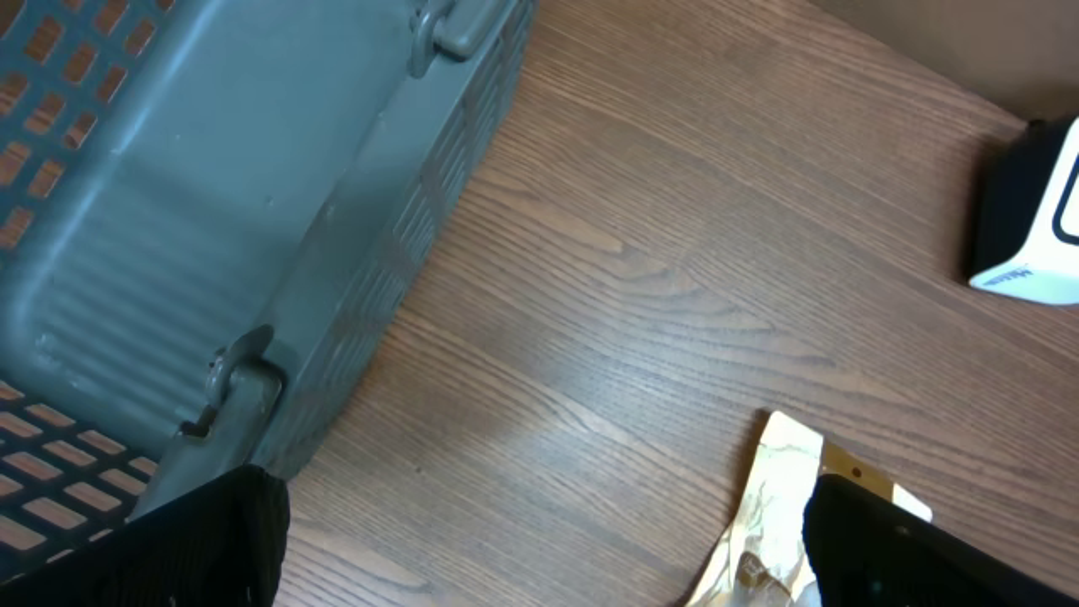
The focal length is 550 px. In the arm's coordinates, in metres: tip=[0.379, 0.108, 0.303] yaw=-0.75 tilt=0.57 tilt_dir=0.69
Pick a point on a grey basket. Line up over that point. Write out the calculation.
Grey basket: at (201, 201)
Spot straight below the gripper: (506, 395)
Offset right in the image ≈ -0.223 m
Offset up in the image ≈ 0.138 m
Image right, in the arm's axes = (cos(yaw), sin(yaw)) = (cos(-0.75), sin(-0.75)) = (0.732, -0.682)
Image up, in the arm's axes = (-sin(yaw), cos(yaw)) = (0.682, 0.732)
Move = offset right × image right + offset up × image up = -0.223 × (0.732, -0.682) + 0.138 × (0.682, 0.732) = (-0.069, 0.253) m
New position = tip + move = (0.379, 0.108) + (-0.069, 0.253) = (0.310, 0.361) m
Distance to move = √((-0.069)² + 0.253²) = 0.262 m
Lined up already (within 0.02 m)? 0.262 ≥ 0.02, so no
